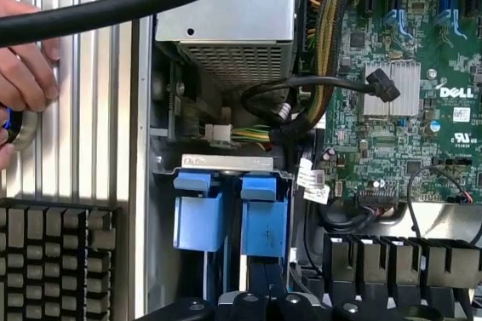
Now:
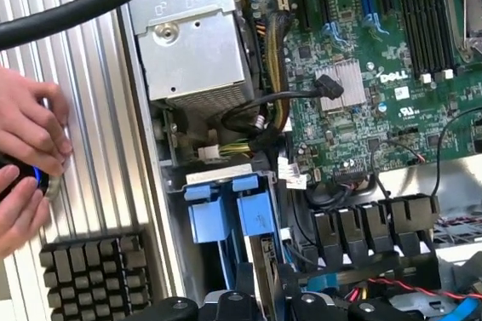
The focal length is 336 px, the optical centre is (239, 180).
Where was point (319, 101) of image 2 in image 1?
[362, 102]
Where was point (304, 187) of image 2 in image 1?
[324, 202]
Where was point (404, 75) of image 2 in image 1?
[469, 93]
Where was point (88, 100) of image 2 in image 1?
[89, 41]
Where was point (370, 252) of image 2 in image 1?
[391, 301]
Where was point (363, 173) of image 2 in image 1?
[393, 199]
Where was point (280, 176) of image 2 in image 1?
[299, 182]
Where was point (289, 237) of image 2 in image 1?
[294, 260]
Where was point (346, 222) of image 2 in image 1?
[368, 257]
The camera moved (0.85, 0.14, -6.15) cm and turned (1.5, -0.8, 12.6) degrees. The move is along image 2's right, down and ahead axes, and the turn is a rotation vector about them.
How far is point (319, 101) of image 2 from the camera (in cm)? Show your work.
In image 1: (362, 102)
Lens distortion: small
Without the rotation = (362, 102) rotated by (-1.5, 0.8, -12.6) degrees = (347, 85)
Shift in x = 347 - 319 = 28 px
Pixels from centre = 347 - 239 = 108 px
Depth = (focal length · move right - pixels from centre · move ahead) / shift = (336 · 0.85 - 108 · (-6.15)) / 28 = (285.6 - (-664.2)) / 28 = 949.8 / 28 = 33.9 cm
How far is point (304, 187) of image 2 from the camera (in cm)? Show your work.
In image 1: (324, 202)
Lens distortion: small
Without the rotation = (324, 202) rotated by (-1.5, 0.8, -12.6) degrees = (333, 191)
Shift in x = 333 - 304 = 29 px
Pixels from centre = 333 - 239 = 94 px
Depth = (focal length · move right - pixels from centre · move ahead) / shift = (336 · 0.85 - 94 · (-6.15)) / 29 = (285.6 - (-578.1)) / 29 = 863.7 / 29 = 29.8 cm
